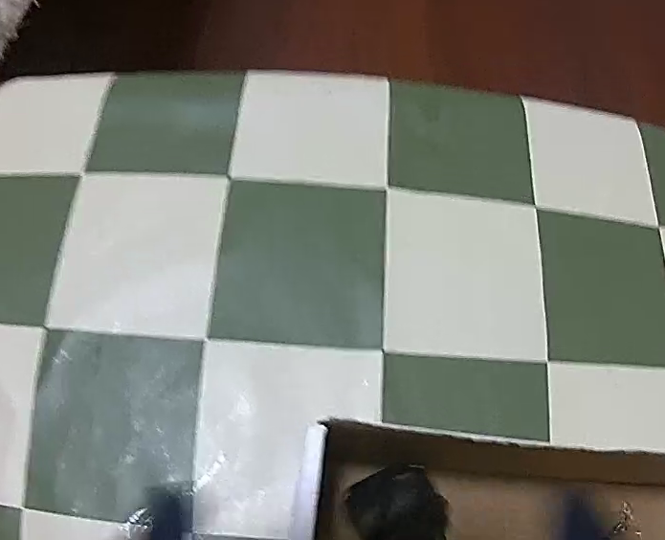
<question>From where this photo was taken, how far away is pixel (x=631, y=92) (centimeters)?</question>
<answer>93.6 cm</answer>
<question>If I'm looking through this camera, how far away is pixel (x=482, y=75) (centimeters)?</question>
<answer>90.6 cm</answer>
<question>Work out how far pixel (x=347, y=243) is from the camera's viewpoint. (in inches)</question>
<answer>10.4 in</answer>
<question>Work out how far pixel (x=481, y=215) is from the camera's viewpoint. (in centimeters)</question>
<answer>27.6 cm</answer>
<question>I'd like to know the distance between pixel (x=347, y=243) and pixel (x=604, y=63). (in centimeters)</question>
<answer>92.6 cm</answer>
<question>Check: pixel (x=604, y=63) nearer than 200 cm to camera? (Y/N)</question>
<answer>Y</answer>
